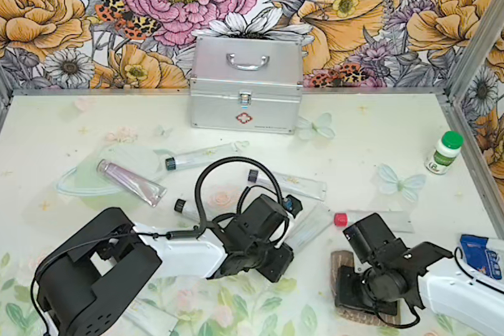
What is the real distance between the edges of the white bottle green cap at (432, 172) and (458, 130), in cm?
10.8
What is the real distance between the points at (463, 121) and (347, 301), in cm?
71.1
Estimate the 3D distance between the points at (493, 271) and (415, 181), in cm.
24.3
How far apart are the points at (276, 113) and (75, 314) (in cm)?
72.7
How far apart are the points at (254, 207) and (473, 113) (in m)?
0.77
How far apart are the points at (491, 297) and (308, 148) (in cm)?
62.0
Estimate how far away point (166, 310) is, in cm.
87.4
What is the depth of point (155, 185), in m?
1.06
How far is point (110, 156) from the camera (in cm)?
111.2
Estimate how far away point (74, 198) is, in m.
1.03
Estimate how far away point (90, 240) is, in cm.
53.6
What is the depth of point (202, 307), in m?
0.88
